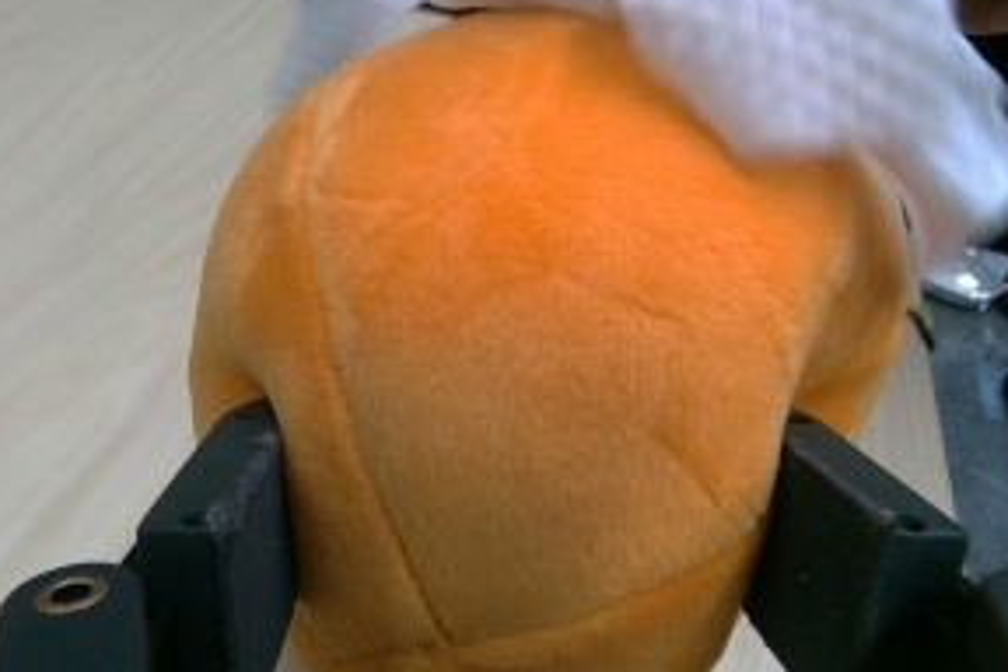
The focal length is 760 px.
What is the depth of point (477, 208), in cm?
7.9
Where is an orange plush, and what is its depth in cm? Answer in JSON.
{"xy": [533, 299], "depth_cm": 7.6}
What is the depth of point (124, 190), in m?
0.284
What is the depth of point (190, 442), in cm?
20.4
